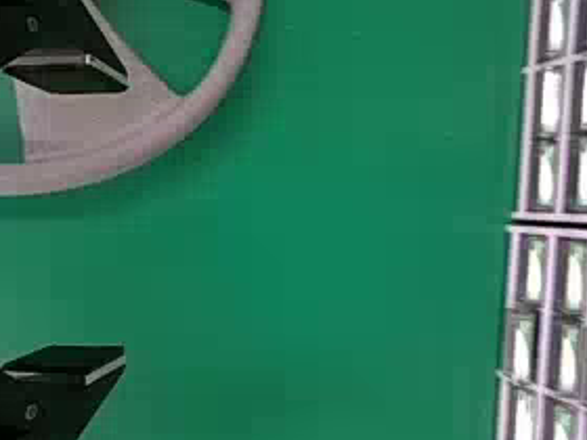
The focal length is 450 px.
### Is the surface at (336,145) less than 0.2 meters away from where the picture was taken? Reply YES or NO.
NO

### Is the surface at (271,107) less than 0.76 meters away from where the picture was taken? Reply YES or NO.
YES

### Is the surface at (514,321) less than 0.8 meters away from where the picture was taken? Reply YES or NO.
YES

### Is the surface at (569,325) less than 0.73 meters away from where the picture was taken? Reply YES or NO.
YES

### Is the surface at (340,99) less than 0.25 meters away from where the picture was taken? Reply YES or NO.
NO

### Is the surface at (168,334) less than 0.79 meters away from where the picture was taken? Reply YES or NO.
YES

